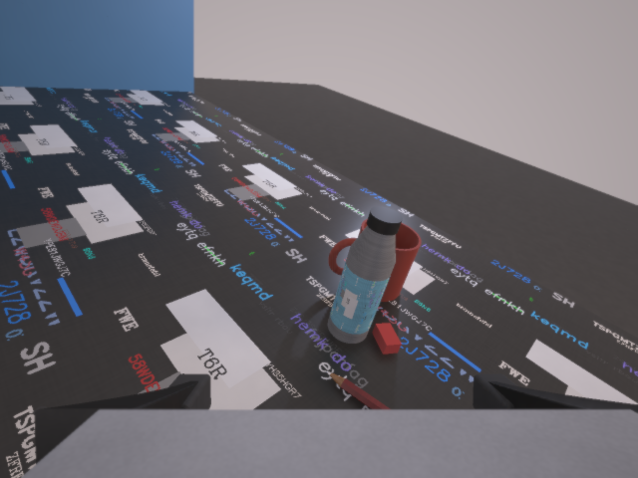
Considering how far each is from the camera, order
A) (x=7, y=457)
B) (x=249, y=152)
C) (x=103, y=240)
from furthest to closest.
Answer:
(x=249, y=152), (x=103, y=240), (x=7, y=457)

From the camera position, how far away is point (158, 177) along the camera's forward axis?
0.598 m

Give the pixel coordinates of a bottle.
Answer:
(365, 276)

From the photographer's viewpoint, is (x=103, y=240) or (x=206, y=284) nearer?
(x=206, y=284)

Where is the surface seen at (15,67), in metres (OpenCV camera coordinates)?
(-0.734, -0.416, 0.831)

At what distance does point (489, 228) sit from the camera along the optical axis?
91.70 inches

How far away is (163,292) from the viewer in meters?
0.378

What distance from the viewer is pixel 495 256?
2.011m

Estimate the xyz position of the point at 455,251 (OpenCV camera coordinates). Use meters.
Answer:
(0.232, 0.021, 0.587)

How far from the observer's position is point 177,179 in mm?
606

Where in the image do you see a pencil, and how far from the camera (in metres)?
(357, 392), 0.310 metres

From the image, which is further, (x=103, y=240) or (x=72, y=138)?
(x=72, y=138)

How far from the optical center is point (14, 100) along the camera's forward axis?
2.532ft

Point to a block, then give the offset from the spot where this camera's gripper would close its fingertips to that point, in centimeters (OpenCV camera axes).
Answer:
[387,339], offset (6.5, 5.6, 25.1)

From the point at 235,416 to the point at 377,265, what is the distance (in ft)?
0.867

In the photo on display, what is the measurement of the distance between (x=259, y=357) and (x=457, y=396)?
7.80 inches

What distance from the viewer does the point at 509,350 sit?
1.344 ft

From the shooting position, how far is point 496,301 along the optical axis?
0.488m

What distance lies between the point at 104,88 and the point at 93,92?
0.167ft

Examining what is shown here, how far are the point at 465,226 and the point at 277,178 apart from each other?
189.9 centimetres
